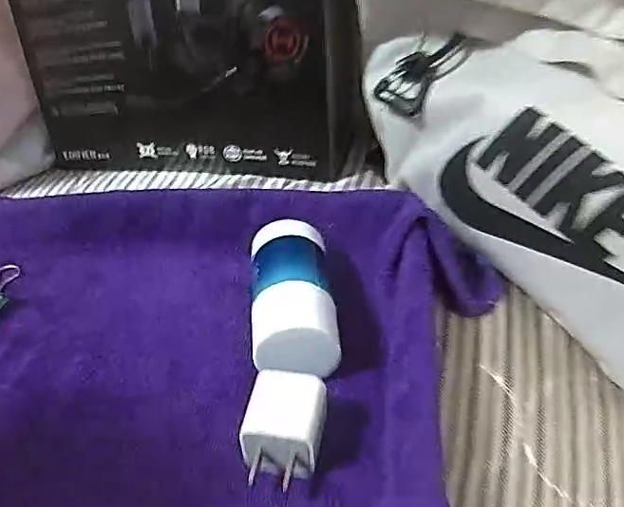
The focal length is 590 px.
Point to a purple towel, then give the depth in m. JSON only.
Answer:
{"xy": [129, 452], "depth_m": 0.218}

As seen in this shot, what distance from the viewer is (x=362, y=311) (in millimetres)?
275

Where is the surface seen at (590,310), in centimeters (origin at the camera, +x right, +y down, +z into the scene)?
(12.3, 1.9, 23.7)

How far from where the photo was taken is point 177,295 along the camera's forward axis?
0.292 metres

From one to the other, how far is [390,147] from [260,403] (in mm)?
196

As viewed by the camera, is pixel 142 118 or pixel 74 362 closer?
pixel 74 362

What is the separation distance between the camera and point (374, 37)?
1.104ft

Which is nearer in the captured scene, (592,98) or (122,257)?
(592,98)

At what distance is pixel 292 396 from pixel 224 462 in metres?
0.039

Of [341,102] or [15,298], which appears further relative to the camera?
[341,102]

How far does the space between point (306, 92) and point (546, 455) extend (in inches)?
9.57

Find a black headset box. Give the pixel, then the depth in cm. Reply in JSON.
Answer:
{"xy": [177, 6], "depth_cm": 32.7}

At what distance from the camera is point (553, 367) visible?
257 mm

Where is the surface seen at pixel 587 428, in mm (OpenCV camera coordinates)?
(123, 69, 229)

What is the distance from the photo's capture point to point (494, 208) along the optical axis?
0.273 metres

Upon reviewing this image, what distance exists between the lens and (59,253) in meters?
0.322

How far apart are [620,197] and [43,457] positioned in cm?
26.1

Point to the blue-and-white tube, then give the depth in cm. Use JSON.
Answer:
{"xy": [291, 309], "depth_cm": 23.1}

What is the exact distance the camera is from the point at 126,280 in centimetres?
30.4

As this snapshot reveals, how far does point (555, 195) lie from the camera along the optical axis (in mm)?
240
